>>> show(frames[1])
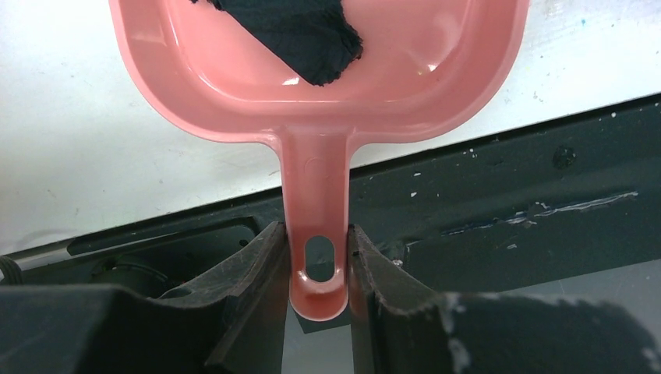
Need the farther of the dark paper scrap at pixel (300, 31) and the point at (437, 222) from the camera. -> point at (437, 222)
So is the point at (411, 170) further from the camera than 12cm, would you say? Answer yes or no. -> Yes.
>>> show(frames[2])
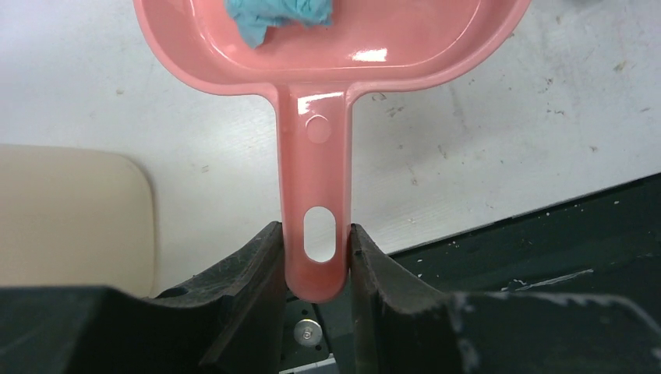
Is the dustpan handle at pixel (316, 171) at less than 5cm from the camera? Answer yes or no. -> No.
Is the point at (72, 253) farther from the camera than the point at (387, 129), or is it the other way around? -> point at (387, 129)
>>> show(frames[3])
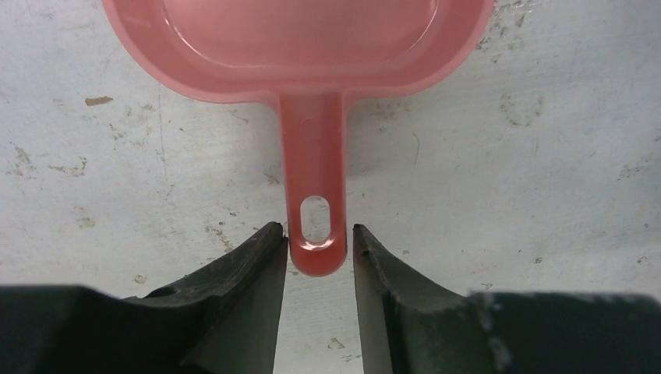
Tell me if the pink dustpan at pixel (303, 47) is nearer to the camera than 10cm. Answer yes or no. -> No.
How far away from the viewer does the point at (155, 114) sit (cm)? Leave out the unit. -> 16.0
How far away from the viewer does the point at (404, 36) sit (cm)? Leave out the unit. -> 15.2
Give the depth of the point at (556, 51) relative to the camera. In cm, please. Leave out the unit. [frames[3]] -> 16.1
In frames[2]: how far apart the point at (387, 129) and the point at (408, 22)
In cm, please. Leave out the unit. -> 18.8
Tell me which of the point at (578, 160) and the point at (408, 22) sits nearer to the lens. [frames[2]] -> point at (408, 22)
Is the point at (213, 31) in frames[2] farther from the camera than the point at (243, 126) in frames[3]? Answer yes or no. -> No.
